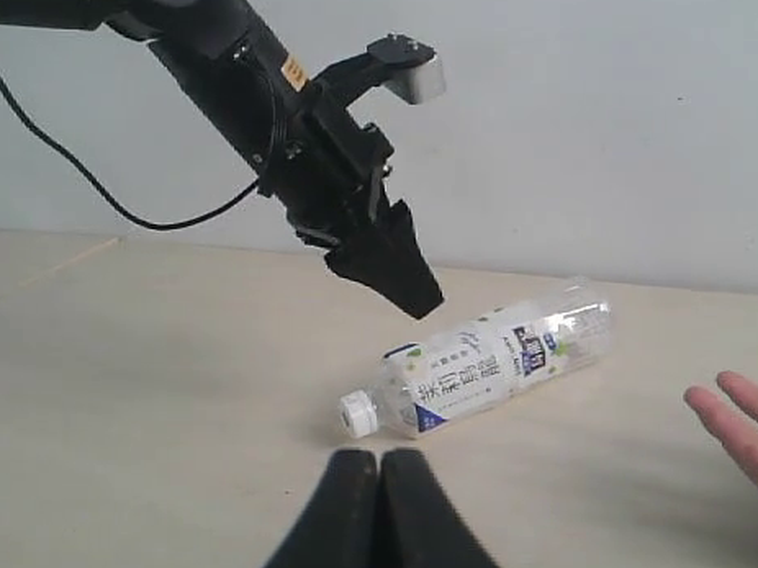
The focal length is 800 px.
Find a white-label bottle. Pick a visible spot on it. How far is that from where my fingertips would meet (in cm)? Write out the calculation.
Where the fingertips would meet: pixel (383, 510), depth ≈ 12.0 cm
White-label bottle: pixel (459, 374), depth ≈ 55.3 cm
Ahead = object depth - fingertip depth = 55.3 - 12.0 = 43.3 cm
Right of the fingertips ≈ 5.7 cm
Down from the fingertips ≈ 2.8 cm
Distance = √(ahead² + right² + down²) = √(43.3² + 5.7² + 2.8²) = 43.8 cm
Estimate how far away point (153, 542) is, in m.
0.52
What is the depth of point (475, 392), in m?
0.56
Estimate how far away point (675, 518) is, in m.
0.46
